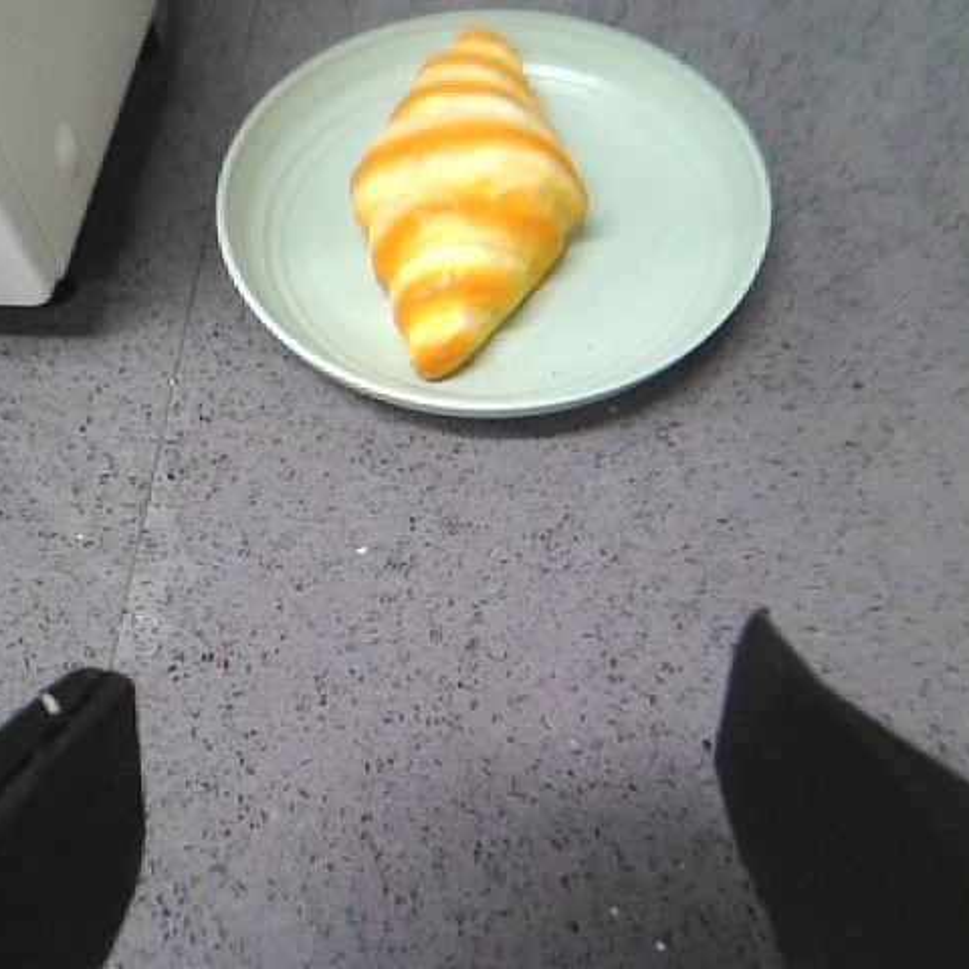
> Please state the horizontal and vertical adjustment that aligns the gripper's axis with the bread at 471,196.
Right 1.8 centimeters and up 3.7 centimeters
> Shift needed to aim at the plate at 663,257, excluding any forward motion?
Right 9.0 centimeters and up 1.3 centimeters
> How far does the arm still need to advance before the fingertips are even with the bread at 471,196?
24.3 centimeters
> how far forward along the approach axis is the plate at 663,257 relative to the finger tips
27.0 centimeters
